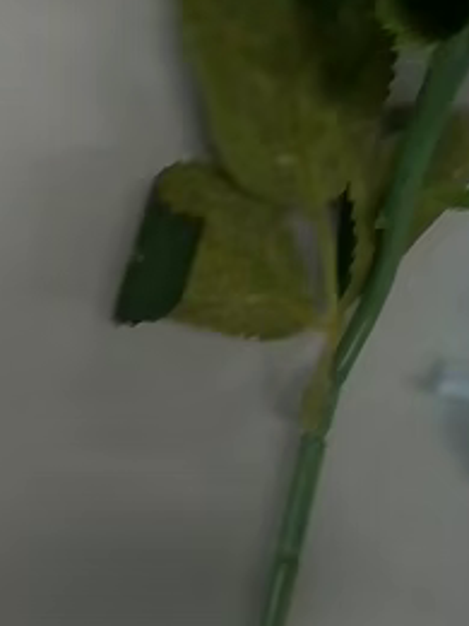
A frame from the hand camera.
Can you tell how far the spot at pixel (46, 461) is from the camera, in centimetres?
18.4 centimetres
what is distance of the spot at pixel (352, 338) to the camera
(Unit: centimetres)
19.0 centimetres
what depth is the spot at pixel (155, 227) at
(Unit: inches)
6.2 inches
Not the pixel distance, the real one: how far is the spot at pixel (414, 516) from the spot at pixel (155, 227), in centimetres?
10.1 centimetres
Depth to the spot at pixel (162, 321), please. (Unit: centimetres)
17.7 centimetres
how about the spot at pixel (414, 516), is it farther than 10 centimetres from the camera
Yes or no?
yes
